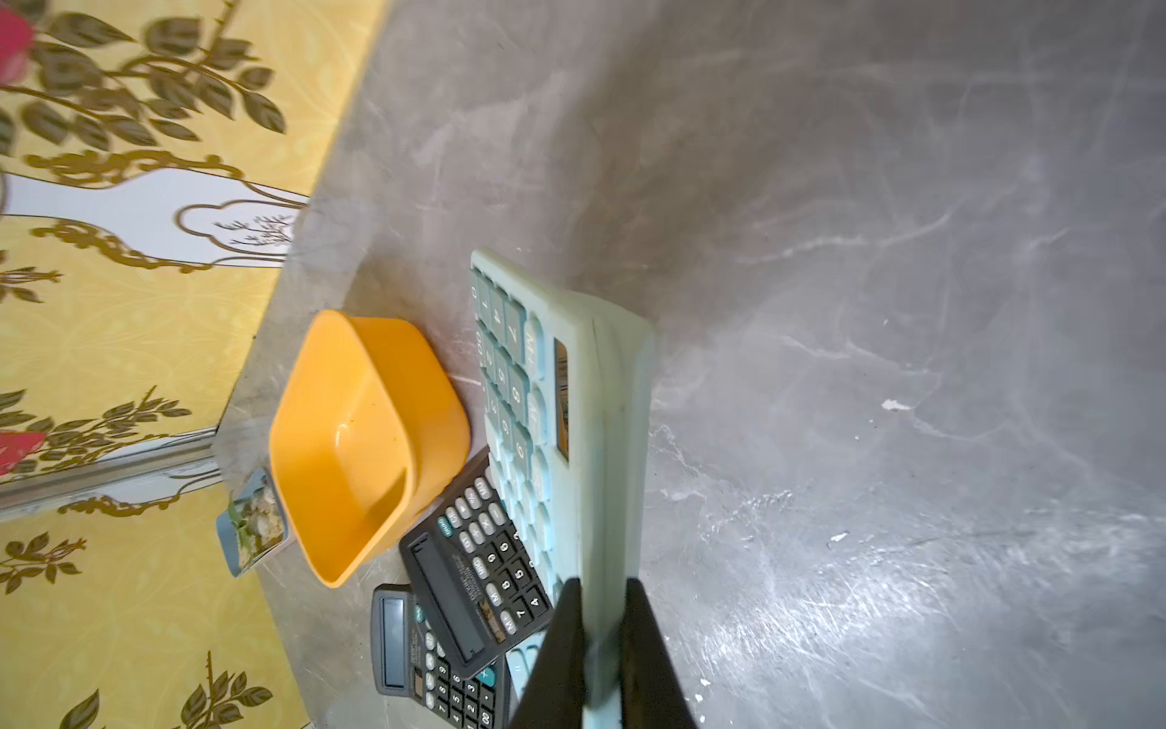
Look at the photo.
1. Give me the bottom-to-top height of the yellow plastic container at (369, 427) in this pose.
about 0.072 m
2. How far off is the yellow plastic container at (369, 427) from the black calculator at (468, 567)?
about 0.190 m
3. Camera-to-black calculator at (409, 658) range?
about 0.407 m
